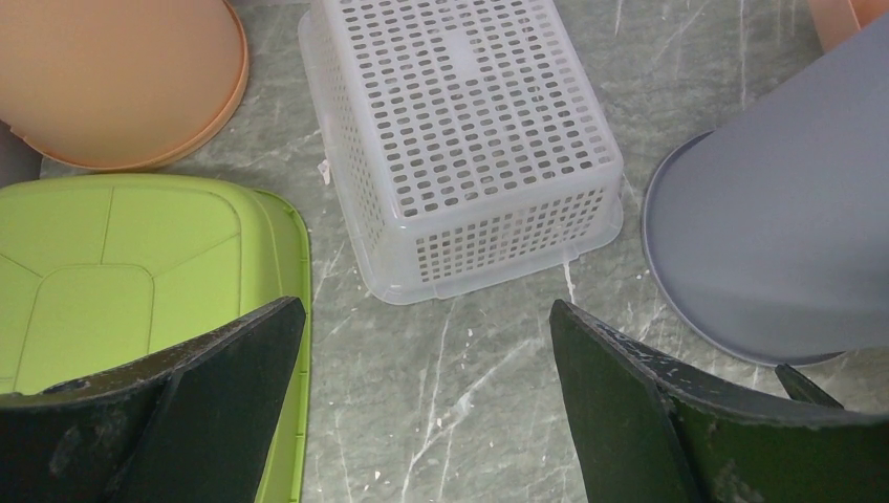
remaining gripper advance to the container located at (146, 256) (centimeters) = 13
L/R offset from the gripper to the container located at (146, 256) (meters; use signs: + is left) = 0.22
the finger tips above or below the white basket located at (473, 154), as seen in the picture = below
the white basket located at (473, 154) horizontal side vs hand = right
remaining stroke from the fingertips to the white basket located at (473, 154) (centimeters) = 20
